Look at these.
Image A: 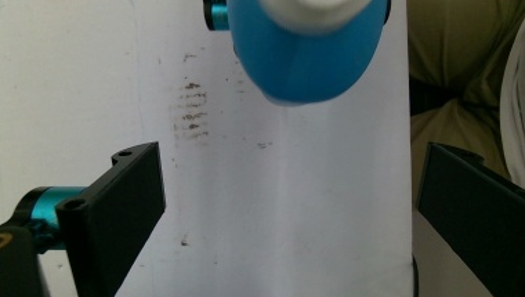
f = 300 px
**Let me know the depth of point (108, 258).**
about 2.9 in

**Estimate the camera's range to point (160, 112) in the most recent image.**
about 13.5 in

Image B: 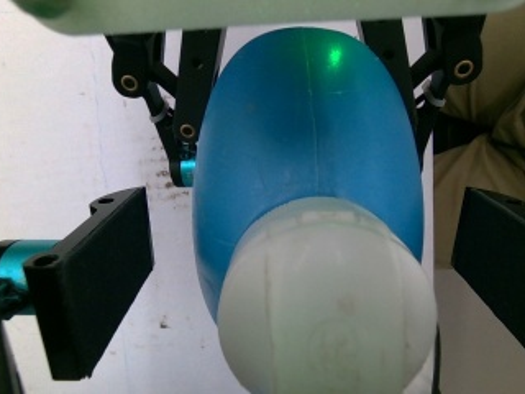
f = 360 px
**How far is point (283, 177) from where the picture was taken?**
about 2.9 in

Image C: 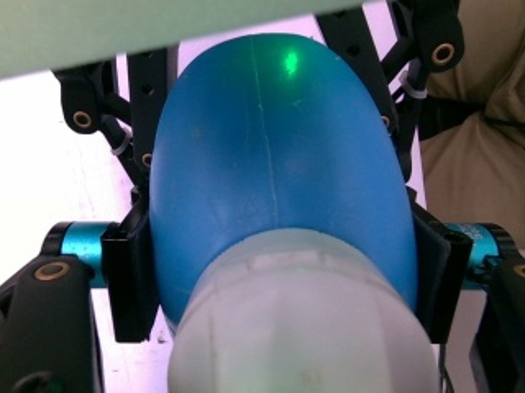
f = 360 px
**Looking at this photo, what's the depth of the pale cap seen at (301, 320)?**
about 2.1 in

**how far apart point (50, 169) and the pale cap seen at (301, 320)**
about 13.4 in

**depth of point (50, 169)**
about 12.7 in

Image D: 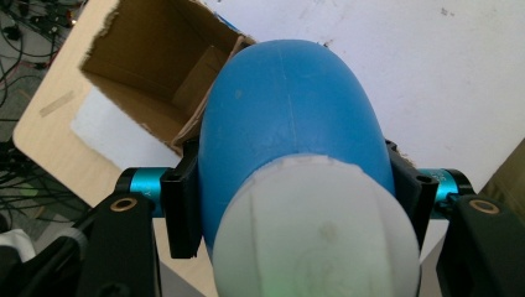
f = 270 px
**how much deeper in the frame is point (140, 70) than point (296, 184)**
about 8.3 in

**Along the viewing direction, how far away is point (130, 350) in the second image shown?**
about 13.8 in

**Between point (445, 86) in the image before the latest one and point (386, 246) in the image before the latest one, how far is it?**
about 18.4 in

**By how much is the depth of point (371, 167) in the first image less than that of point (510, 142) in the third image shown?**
4.1 in

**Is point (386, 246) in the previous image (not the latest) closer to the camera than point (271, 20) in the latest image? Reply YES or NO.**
YES

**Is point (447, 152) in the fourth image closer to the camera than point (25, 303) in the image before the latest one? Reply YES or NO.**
NO

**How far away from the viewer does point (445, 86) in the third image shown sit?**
about 18.4 in

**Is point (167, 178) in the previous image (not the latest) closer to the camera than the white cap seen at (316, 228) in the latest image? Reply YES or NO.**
NO

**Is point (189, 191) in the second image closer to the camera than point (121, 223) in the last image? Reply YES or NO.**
NO

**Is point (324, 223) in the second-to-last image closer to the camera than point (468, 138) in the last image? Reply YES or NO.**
YES

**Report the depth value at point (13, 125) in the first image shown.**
about 14.1 in

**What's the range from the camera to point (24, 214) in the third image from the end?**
about 13.4 in

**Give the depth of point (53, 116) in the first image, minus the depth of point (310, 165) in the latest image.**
11.4 in

